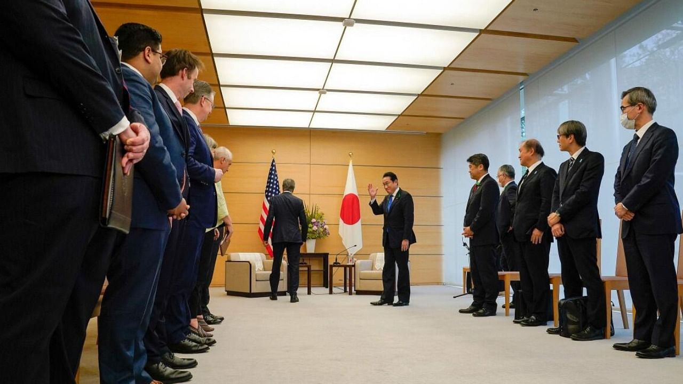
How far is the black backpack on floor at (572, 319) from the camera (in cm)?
381.1
